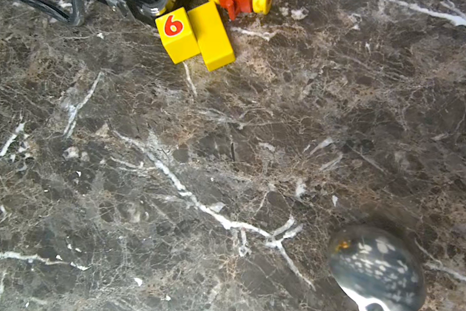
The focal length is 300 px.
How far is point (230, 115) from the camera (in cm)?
28.1
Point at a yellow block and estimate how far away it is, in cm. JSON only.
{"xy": [213, 41], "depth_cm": 28.1}
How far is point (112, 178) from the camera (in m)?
0.281
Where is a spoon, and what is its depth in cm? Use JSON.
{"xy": [375, 268], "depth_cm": 21.4}
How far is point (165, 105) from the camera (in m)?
0.290
